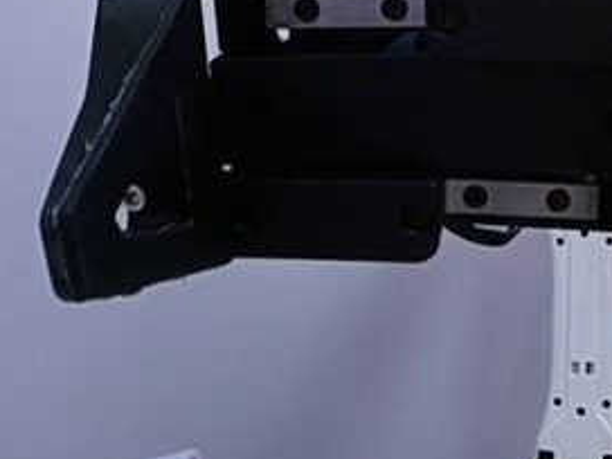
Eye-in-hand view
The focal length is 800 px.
**Question:** How far do you reckon the spot at pixel 84,280 is from the spot at pixel 426,307 in cm? A rough figure will do.
**Answer:** ~65 centimeters.

**Question:** Depth estimate for the spot at pixel 120,311, please. Give it in cm. A rough figure will do.
**Answer:** ~80 centimeters.

**Question:** If I'm looking through this camera, how far away is the spot at pixel 426,307 in cm? A rough figure will do.
**Answer:** ~75 centimeters.

**Question:** What's the depth of the spot at pixel 84,280 in this frame in cm? A rough figure will do.
**Answer:** ~12 centimeters.

**Question:** What is the distance between the camera and the spot at pixel 273,316 in cm? A rough figure will do.
**Answer:** ~77 centimeters.

**Question:** Estimate how far from the lens the spot at pixel 61,75 is. Give it in cm. A rough figure will do.
**Answer:** ~78 centimeters.

**Question:** Distance from the spot at pixel 61,75 to the spot at pixel 273,316 in cm? A rough figure will do.
**Answer:** ~33 centimeters.

